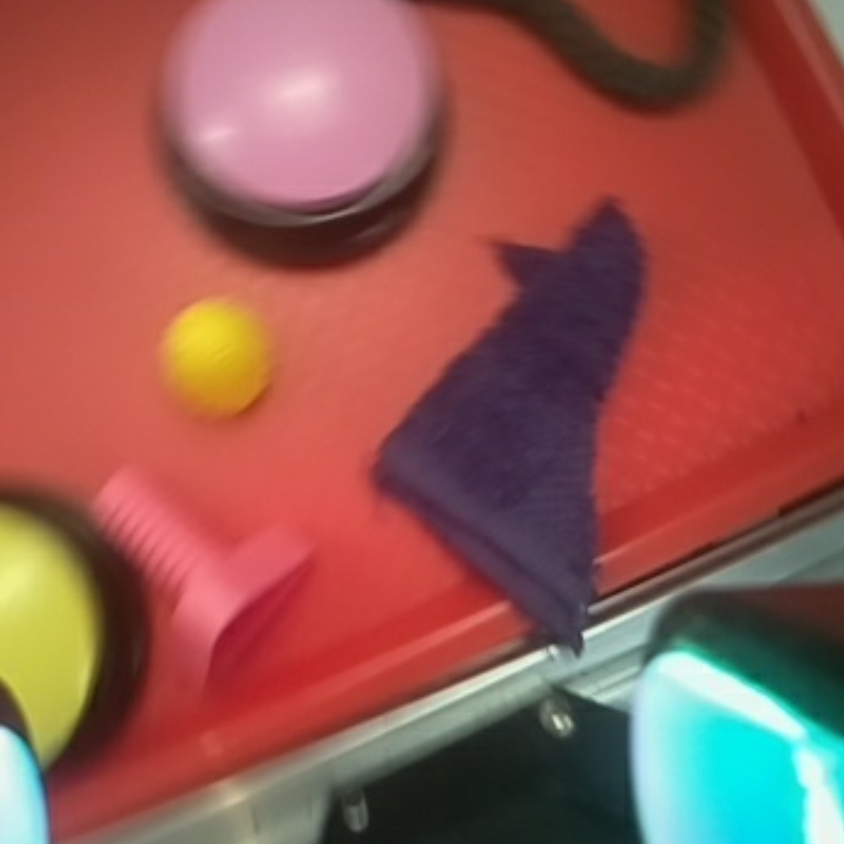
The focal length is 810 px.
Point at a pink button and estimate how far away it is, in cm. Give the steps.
Location: (301, 84)
Edge pixels: (164, 87), (437, 87)
Span in the image = 437 - 164 = 273 px
Actual span: about 7.6 cm
Distance = focal length * actual span / span in the image = 810 * 7.6 / 273 = 22.5 cm
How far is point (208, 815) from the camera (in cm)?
22.7
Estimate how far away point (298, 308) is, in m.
0.25
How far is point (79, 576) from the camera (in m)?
0.21
